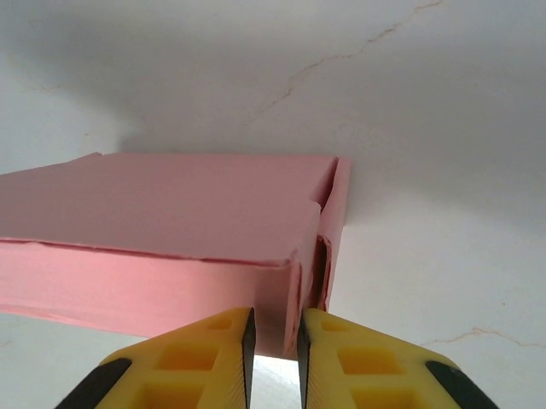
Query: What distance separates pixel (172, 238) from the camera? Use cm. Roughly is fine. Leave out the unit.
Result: 10
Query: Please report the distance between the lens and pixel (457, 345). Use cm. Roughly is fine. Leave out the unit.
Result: 17
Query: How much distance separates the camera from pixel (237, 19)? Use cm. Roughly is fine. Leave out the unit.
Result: 20
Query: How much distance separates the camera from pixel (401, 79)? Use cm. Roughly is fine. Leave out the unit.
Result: 18
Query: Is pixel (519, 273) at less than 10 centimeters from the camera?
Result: nope
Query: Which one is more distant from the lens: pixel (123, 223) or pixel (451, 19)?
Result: pixel (451, 19)
